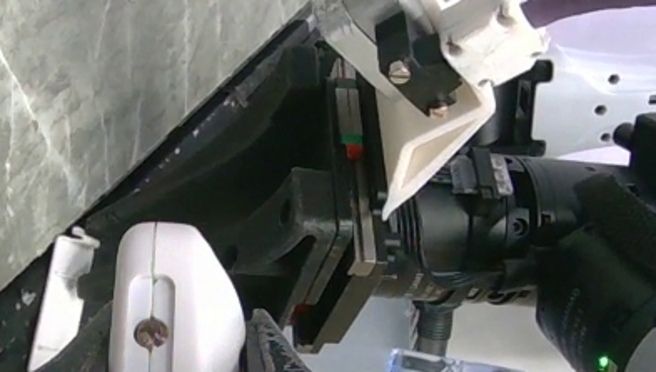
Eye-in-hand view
pixel x=595, y=94 z distance from camera:
446 mm
pixel x=371, y=89 z distance from camera:
240 mm
pixel x=272, y=342 z distance from camera:
117 mm
pixel x=555, y=216 z distance from camera:
259 mm
pixel x=291, y=115 z distance from camera:
245 mm
